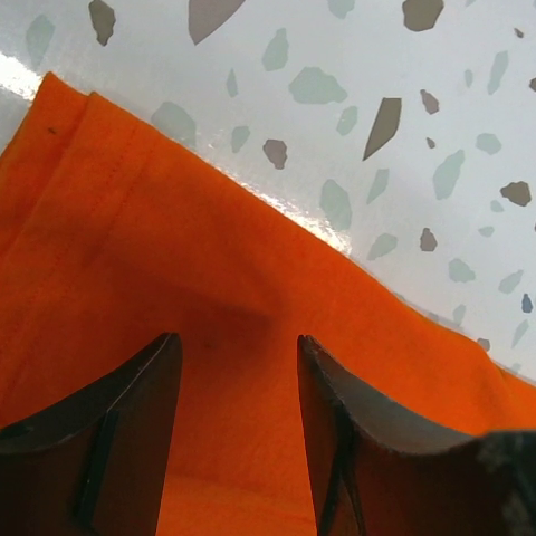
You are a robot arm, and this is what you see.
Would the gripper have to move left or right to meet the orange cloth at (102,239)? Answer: left
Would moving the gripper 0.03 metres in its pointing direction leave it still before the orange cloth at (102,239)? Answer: no
